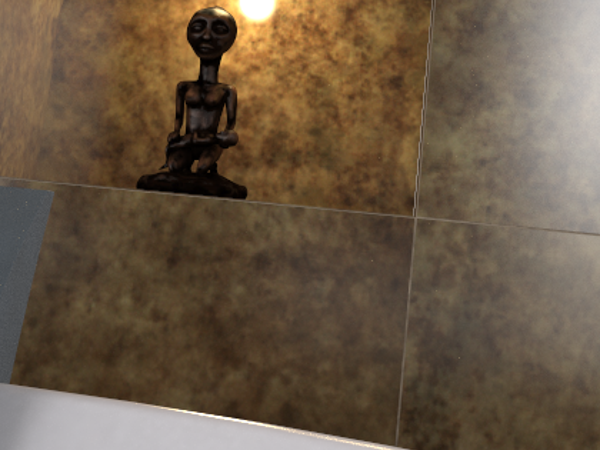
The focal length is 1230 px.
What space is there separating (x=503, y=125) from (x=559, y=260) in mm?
184

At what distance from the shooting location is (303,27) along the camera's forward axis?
192cm

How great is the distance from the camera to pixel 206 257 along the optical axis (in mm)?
1639

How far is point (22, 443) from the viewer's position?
79 centimetres

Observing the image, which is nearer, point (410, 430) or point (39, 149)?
point (410, 430)

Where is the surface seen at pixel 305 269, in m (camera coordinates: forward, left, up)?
(1.63, -0.01, -0.05)

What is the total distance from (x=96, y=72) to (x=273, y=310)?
548mm

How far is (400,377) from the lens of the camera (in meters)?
1.62

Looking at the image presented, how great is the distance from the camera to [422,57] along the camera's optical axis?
6.25 ft

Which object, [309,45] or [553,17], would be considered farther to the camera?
[309,45]

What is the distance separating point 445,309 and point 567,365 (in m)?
0.17

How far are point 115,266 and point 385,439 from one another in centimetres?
40

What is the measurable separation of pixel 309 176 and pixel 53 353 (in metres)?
0.48

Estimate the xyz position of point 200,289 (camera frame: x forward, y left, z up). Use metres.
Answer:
(1.64, 0.13, -0.08)

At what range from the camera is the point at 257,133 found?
6.32ft

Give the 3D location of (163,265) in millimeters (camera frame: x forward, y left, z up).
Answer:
(1643, 173, -47)

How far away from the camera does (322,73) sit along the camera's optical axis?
1919 millimetres

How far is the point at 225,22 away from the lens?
5.60 ft

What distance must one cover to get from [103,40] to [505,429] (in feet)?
2.79

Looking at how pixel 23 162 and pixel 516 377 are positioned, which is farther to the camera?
pixel 23 162

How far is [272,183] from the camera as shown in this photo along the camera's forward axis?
1922 millimetres
